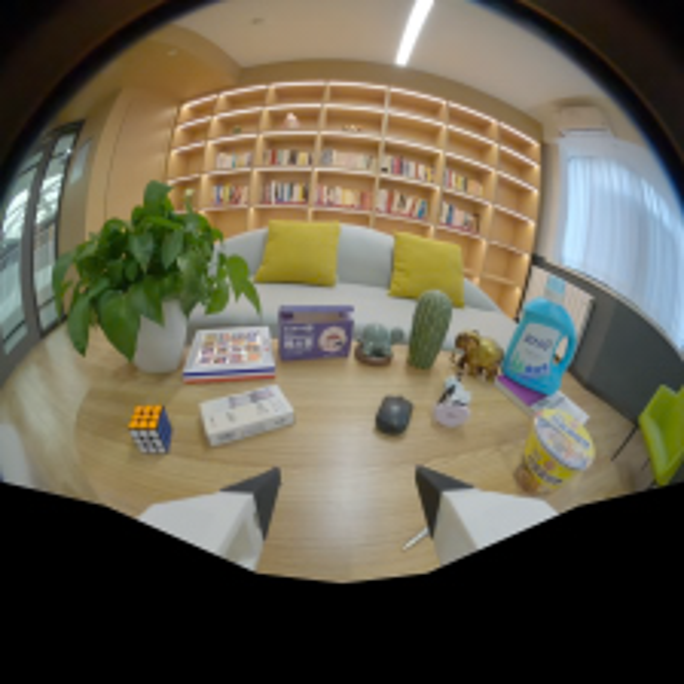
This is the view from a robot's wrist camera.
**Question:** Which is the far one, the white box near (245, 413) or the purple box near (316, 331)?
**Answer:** the purple box

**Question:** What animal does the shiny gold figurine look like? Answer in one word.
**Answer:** Elephant

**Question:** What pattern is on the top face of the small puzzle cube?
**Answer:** A grid of orange squares

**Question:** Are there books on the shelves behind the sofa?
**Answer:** Yes, there are

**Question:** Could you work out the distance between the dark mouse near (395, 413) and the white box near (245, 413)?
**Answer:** about 23.6 centimeters

